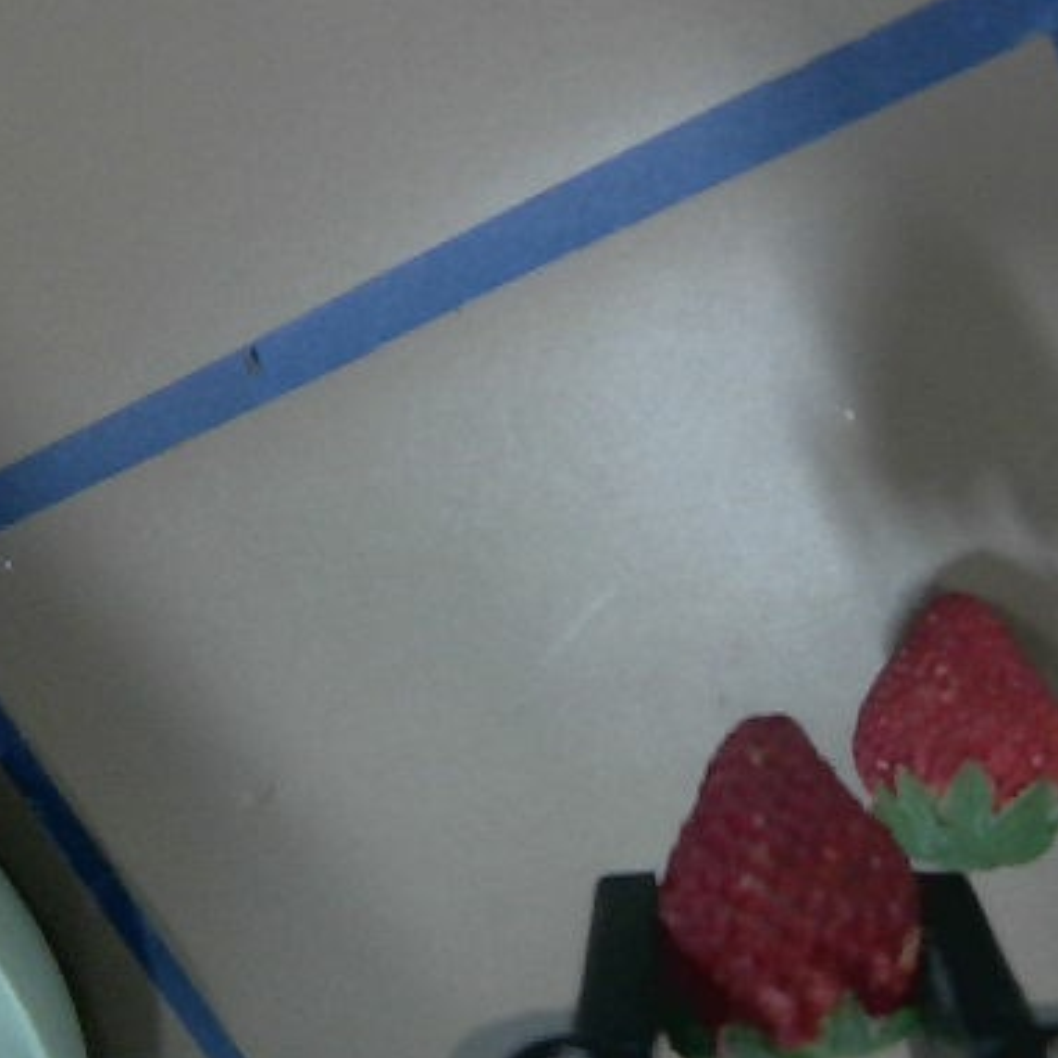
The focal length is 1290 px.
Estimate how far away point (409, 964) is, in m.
0.257
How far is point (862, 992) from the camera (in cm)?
12.7
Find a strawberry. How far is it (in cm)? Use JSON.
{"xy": [787, 903], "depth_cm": 12.9}
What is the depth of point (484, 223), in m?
0.194
